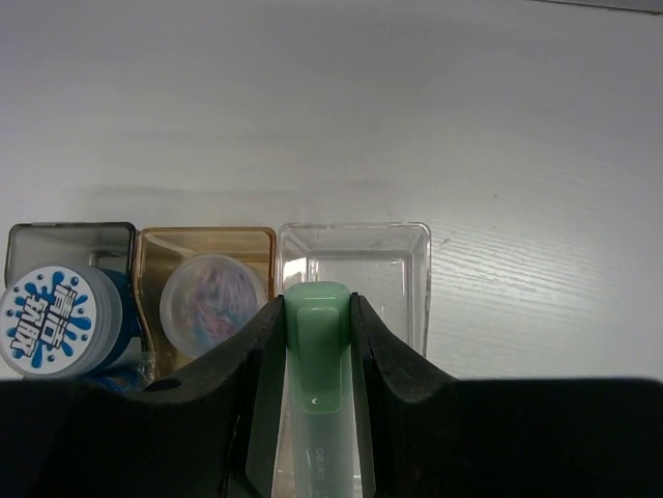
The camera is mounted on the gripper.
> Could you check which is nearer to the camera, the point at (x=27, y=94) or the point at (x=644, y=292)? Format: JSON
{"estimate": "point at (x=644, y=292)"}
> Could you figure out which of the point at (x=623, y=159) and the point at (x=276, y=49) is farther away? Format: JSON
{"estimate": "point at (x=276, y=49)"}
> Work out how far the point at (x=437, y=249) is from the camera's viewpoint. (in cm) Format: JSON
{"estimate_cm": 27.1}
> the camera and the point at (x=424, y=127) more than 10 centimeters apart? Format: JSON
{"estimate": true}
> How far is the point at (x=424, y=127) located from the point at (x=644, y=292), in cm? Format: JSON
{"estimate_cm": 17.5}
